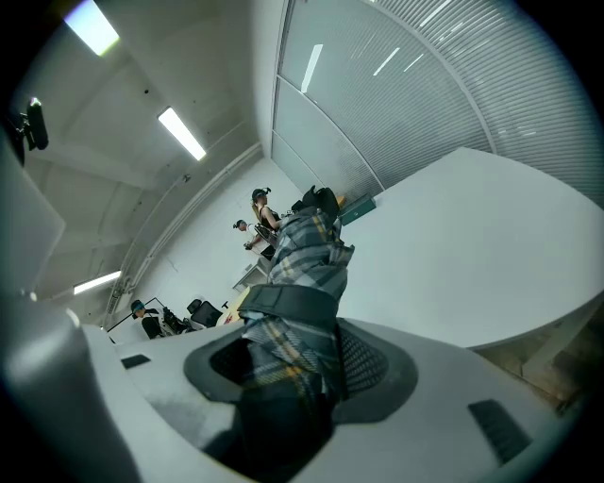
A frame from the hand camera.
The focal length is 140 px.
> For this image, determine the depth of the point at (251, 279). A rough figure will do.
317 cm.
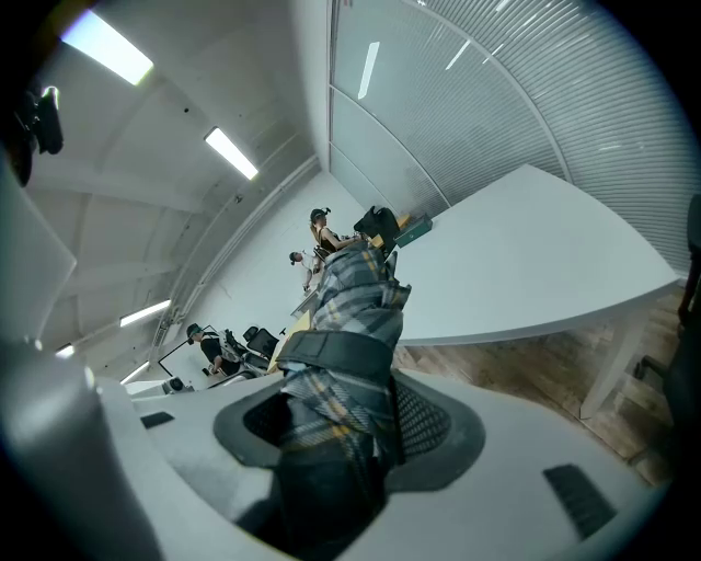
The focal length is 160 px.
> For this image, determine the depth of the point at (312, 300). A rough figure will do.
350 cm.
